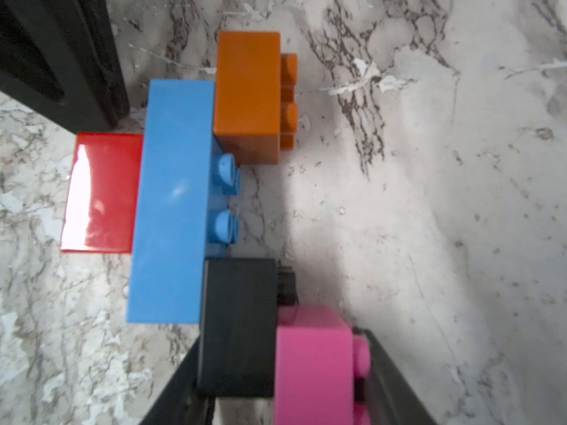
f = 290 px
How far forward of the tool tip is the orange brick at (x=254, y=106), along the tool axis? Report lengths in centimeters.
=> Roughly 1.9 centimeters ahead of the tips.
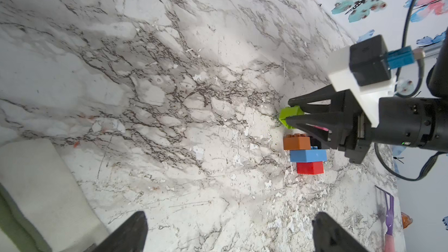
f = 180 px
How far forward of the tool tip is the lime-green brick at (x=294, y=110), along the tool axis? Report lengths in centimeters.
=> Roughly 17.1 centimeters ahead of the tips.
